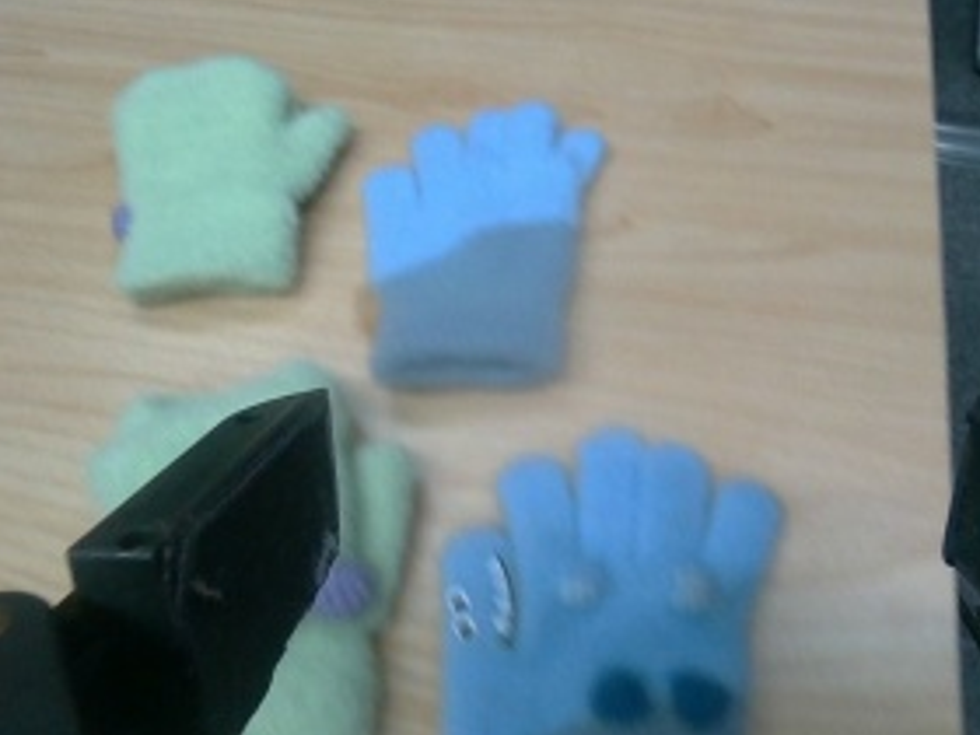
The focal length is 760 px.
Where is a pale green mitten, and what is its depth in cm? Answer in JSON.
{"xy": [229, 148], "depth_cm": 26.9}
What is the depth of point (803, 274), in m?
0.254
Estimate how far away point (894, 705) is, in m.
0.182
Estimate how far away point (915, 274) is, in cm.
25.2
